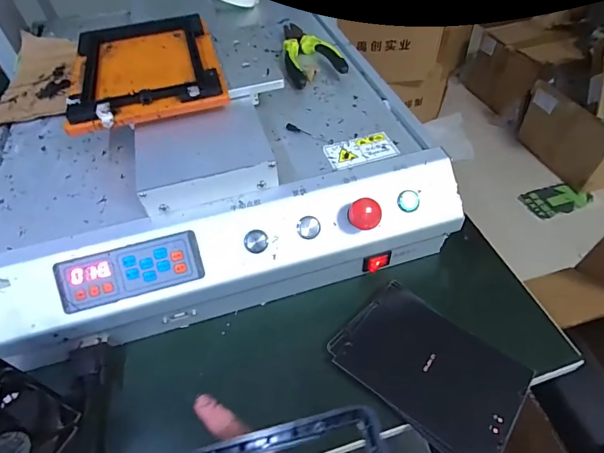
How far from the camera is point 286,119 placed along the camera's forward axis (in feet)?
1.40

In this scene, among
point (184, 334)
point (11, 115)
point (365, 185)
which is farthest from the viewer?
point (11, 115)

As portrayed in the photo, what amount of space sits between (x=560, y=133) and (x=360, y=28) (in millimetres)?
864

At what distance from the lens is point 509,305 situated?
0.40 meters

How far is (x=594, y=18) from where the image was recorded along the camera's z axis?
5.336 feet

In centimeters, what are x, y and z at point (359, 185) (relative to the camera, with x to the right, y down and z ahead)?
(5.4, -3.9, 36.4)

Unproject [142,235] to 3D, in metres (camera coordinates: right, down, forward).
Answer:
(-0.139, 0.008, 0.338)

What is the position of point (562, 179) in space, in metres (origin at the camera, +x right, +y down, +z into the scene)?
(1.059, -0.190, 1.576)

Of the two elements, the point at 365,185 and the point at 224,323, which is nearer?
the point at 365,185

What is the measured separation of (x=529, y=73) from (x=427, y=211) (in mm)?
1617

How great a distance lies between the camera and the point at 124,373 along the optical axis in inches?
14.74

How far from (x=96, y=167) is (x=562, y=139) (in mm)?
1666

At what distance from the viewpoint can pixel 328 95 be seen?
0.46 meters

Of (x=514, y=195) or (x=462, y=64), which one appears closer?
(x=514, y=195)

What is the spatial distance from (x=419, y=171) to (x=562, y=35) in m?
1.91

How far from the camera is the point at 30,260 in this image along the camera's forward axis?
323mm

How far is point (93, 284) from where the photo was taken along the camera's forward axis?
32.6cm

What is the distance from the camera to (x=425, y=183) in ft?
1.22

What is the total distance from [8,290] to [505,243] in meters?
1.30

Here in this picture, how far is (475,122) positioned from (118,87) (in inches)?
70.51

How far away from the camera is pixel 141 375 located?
1.228ft

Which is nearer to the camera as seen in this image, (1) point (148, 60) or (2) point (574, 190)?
(1) point (148, 60)

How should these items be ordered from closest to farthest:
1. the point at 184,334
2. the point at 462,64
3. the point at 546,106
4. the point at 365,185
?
the point at 365,185, the point at 184,334, the point at 546,106, the point at 462,64
